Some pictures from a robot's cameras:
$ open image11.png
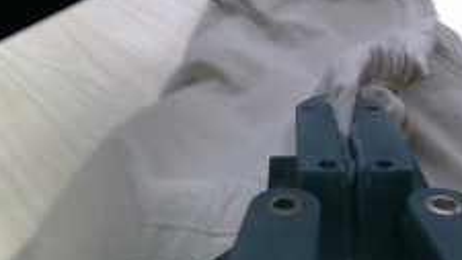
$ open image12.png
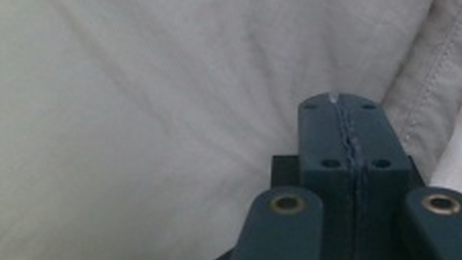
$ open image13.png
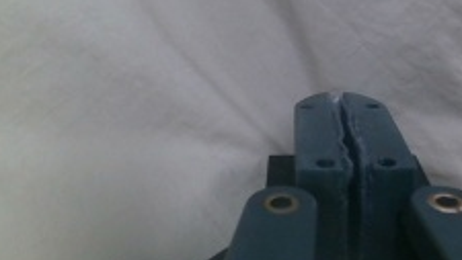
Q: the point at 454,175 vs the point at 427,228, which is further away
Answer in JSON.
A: {"value": "point at 454,175"}
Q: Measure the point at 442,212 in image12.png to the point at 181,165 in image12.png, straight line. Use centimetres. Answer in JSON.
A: {"value_cm": 7.4}
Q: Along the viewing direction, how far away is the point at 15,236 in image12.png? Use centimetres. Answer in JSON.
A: {"value_cm": 12.7}
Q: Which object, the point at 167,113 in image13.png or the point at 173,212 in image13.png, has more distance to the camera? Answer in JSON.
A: {"value": "point at 167,113 in image13.png"}
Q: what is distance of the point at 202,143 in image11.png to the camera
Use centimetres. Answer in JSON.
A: {"value_cm": 33.2}
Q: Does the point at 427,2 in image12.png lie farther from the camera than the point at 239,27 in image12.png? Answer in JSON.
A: {"value": false}
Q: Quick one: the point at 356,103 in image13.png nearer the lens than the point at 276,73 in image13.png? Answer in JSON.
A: {"value": true}
